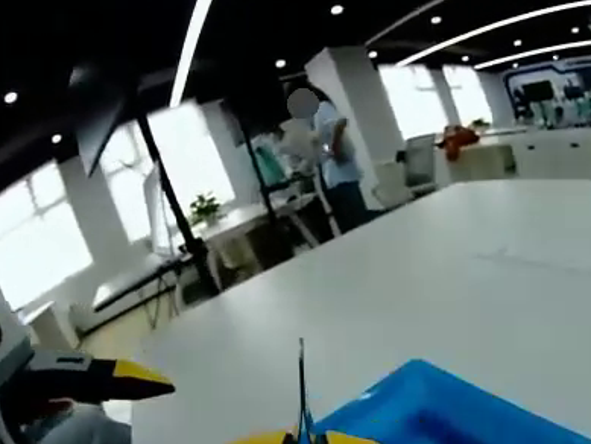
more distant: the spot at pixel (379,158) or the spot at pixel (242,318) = spot at pixel (379,158)
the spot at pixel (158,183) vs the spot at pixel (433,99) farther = spot at pixel (433,99)
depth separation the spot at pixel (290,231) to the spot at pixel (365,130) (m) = 1.43
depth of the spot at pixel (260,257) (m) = 2.78
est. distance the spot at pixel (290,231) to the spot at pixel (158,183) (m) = 1.70
